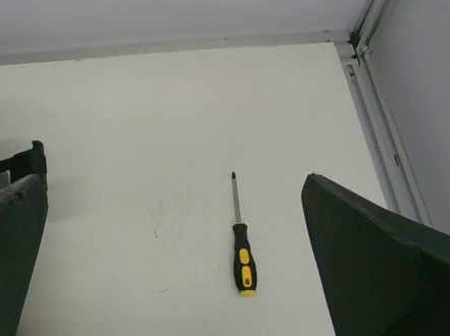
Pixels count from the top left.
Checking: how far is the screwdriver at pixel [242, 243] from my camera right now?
513 mm.
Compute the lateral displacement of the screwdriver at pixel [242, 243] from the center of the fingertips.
75 mm to the right.
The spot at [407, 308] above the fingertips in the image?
No.
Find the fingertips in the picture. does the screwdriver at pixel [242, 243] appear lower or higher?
Lower.
